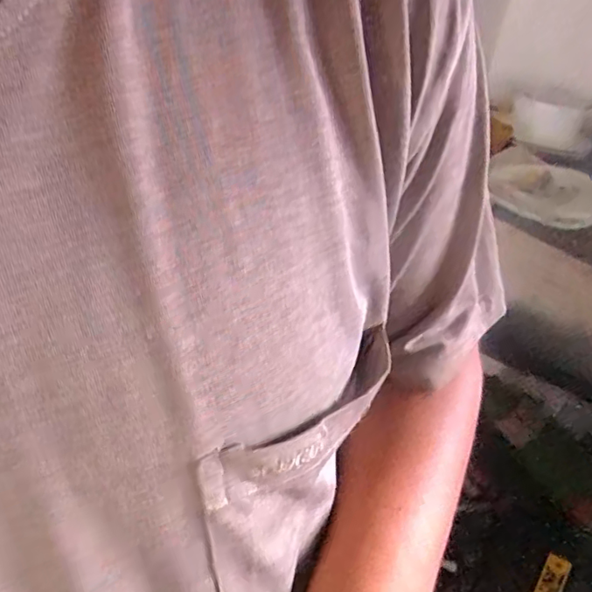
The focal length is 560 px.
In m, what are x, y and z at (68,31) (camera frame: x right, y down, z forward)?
(-0.055, -0.063, 0.147)

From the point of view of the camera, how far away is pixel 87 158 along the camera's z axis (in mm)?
147

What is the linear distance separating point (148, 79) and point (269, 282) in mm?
62

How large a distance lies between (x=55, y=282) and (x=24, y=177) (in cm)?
2.5

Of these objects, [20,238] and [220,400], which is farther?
[220,400]

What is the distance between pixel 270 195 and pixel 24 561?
0.125 m

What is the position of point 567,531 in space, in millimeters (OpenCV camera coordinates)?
(625, 543, 1232)

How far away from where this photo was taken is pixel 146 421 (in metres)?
0.151

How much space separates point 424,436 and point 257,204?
0.169 meters

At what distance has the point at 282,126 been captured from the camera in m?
0.176

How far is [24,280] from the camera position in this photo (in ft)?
0.458

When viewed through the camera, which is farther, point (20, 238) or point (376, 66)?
point (376, 66)

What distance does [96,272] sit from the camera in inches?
5.72

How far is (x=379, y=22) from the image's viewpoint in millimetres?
189

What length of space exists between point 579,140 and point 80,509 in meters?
1.284

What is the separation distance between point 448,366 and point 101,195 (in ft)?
0.704

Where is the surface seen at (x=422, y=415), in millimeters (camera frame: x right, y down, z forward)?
(66, 64, 288)

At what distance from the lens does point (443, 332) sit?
0.304 meters

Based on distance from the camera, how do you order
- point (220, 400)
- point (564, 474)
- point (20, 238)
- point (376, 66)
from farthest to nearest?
point (564, 474) > point (376, 66) > point (220, 400) > point (20, 238)

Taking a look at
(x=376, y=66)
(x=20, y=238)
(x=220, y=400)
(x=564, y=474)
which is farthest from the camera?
(x=564, y=474)

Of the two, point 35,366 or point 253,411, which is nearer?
point 35,366

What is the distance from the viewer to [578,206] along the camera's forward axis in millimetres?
1044

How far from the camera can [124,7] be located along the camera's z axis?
155mm
